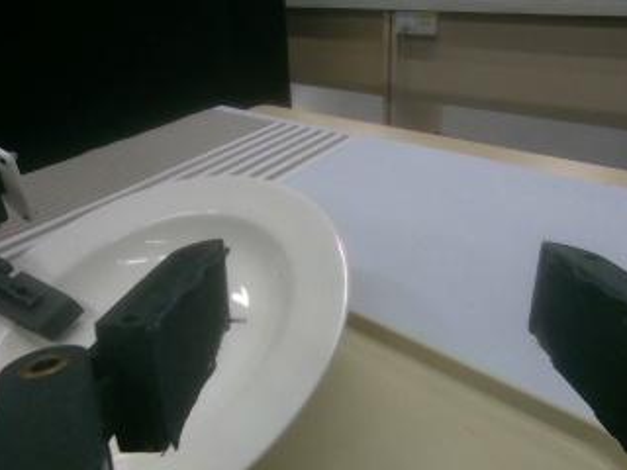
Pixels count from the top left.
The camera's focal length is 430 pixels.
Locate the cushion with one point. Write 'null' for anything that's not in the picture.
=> null
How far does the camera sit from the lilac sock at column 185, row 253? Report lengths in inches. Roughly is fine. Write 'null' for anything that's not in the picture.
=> null
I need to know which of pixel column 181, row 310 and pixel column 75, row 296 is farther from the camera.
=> Pixel column 75, row 296.
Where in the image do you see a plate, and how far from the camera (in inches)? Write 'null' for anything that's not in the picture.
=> column 269, row 255, 10 in
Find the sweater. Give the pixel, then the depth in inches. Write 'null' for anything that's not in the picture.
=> null
